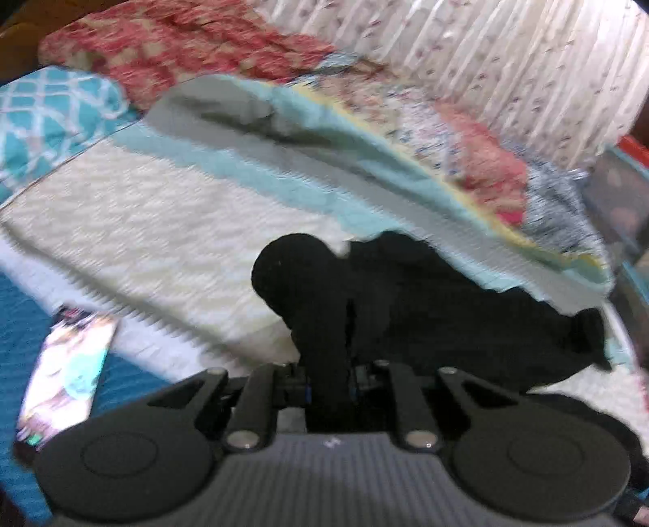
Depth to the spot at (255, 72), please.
It's roughly 64.5 centimeters from the lens.
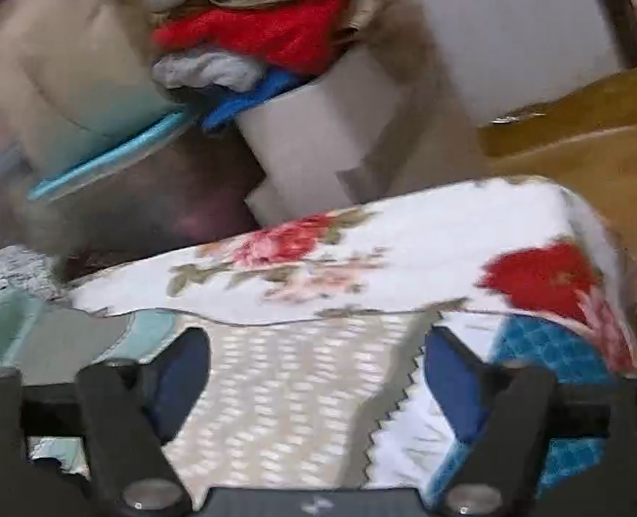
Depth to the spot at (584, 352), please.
It's roughly 29.4 centimeters from the lens.
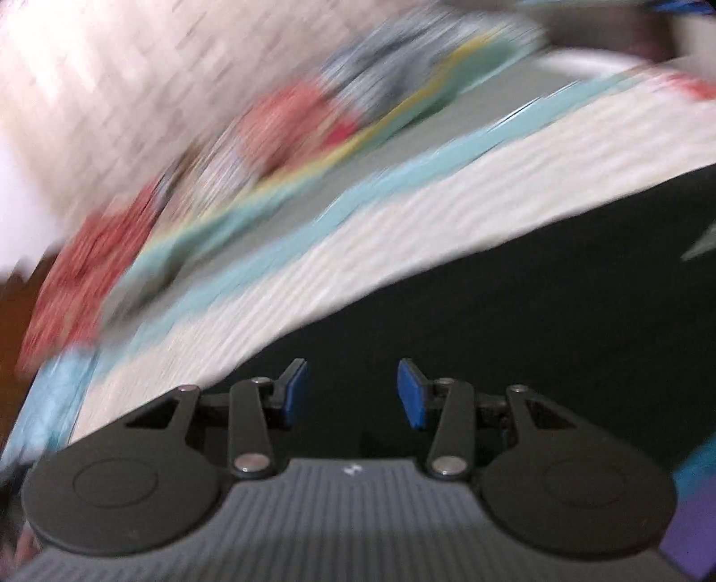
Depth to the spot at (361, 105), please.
It's roughly 65.7 centimeters from the lens.
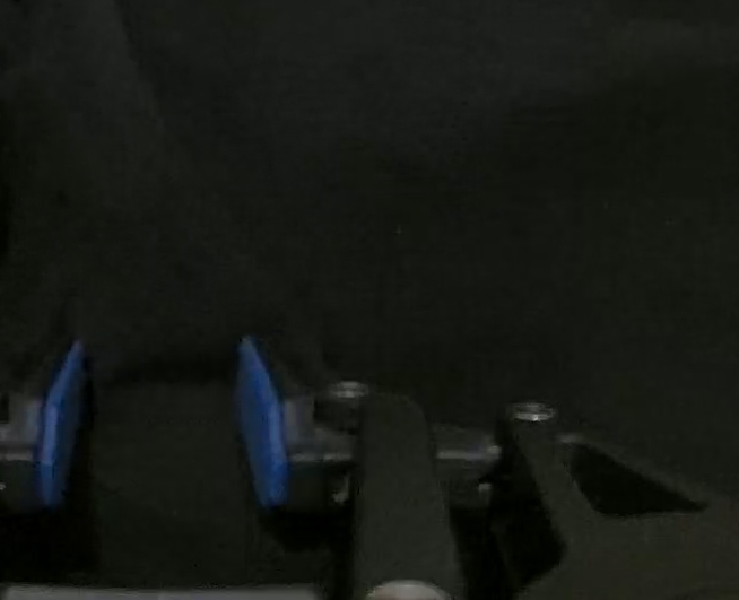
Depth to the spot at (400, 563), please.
It's roughly 6.8 centimeters from the lens.
